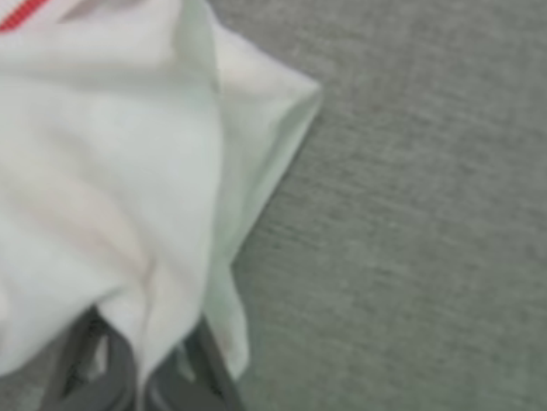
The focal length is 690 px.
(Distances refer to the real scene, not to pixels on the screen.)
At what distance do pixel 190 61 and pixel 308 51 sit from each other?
0.080 feet

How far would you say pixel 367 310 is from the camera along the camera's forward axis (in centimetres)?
12.2

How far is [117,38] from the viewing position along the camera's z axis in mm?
111

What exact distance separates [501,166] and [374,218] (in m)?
0.02

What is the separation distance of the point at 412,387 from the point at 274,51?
0.208ft

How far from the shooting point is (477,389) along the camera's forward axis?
0.398 ft

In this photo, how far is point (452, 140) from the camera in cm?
13.0

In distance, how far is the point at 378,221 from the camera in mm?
125

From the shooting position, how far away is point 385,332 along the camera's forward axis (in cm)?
12.1

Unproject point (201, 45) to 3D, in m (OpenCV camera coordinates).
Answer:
(-0.013, -0.028, 0.121)

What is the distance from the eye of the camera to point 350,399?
0.388 feet

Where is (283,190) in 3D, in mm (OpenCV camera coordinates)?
(1, -3, 124)

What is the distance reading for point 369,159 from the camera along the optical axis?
0.13m

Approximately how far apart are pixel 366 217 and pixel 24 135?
0.06 meters

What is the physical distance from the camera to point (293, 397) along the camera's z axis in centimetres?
11.7

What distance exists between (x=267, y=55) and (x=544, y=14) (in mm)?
51

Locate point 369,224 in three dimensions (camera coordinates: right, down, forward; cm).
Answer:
(1.6, 0.3, 12.5)
